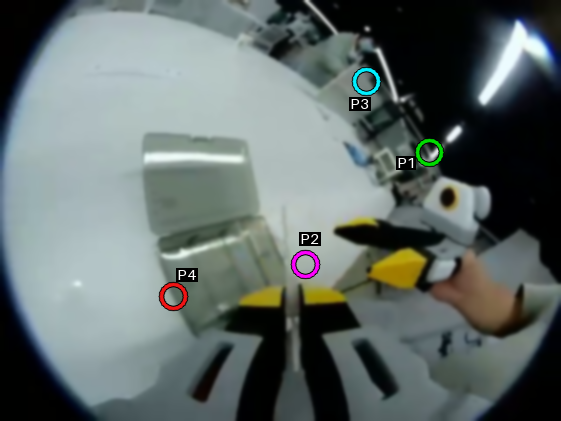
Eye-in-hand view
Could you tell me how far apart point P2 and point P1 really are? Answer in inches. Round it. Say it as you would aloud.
two hundred eight inches
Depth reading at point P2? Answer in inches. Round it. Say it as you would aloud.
fourteen inches
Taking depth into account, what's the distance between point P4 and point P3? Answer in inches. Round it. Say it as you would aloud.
fifty-six inches
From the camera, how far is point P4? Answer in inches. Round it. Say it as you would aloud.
seven inches
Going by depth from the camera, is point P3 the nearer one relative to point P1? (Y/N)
Y
